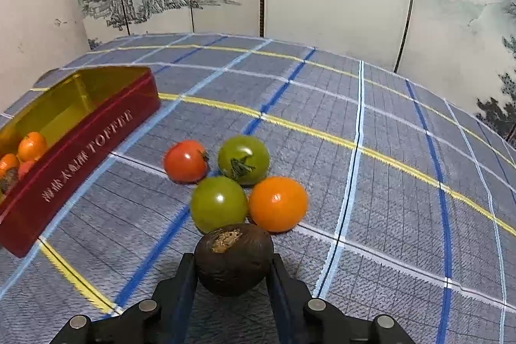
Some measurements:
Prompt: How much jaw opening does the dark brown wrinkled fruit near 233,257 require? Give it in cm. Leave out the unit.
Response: 3.7

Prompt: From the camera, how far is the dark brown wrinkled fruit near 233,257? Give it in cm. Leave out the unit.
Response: 10.1

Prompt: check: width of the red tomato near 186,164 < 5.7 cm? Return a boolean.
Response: true

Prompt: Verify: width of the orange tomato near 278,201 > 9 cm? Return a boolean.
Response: false

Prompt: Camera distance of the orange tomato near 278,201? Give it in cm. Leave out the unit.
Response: 13.3

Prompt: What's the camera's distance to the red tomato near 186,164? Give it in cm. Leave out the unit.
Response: 16.5

